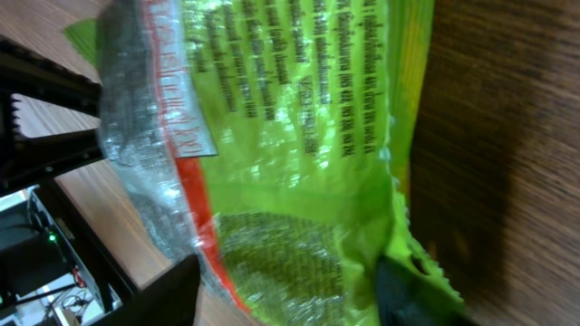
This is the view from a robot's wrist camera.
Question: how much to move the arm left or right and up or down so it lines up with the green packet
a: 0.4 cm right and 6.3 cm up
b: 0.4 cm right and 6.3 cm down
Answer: a

